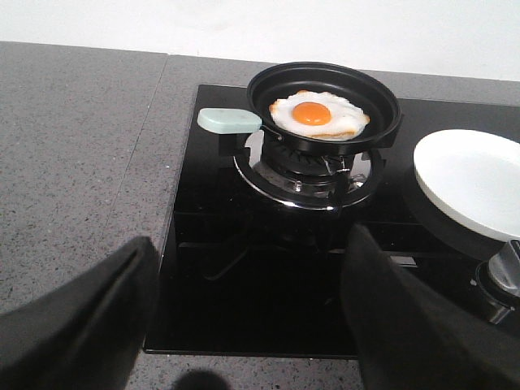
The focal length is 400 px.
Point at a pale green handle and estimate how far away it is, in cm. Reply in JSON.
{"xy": [221, 121], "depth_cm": 32.8}
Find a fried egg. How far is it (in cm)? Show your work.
Location: (323, 115)
Endpoints: (270, 106), (367, 122)
Size in pixels = sqrt((367 - 270)^2 + (122 - 106)^2) = 98 px
True size: about 10.5 cm
Depth = focal length * true size / size in pixels = 400 * 10.5 / 98 = 42.9 cm
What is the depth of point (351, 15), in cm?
63.3
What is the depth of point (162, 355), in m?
0.296
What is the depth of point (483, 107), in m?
0.625
